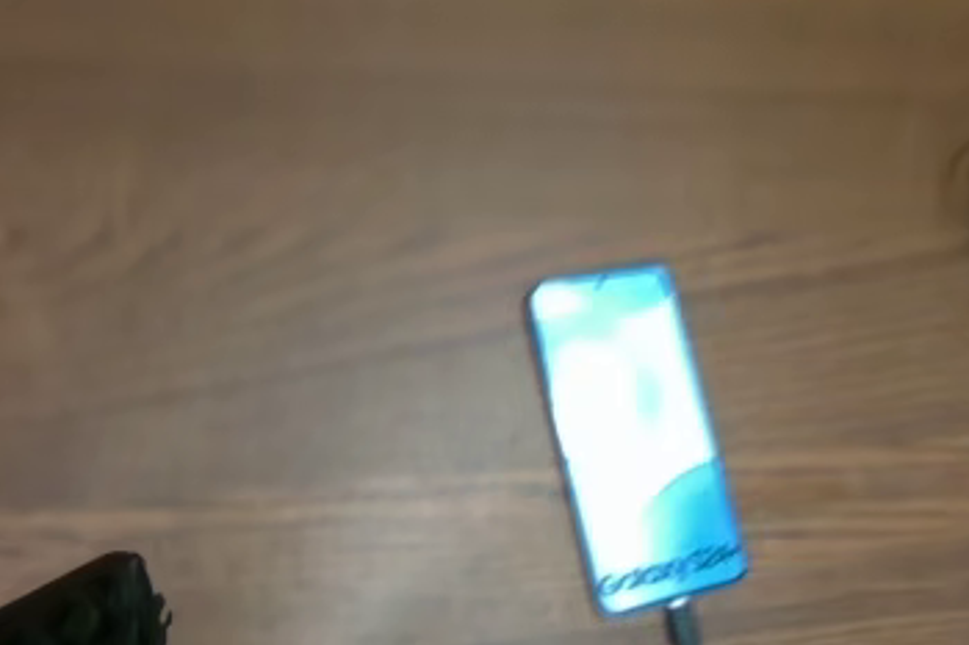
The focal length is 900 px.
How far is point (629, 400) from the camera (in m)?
0.43
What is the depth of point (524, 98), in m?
0.48
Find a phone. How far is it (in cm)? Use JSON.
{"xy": [657, 519], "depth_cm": 41.3}
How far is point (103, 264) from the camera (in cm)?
38.6
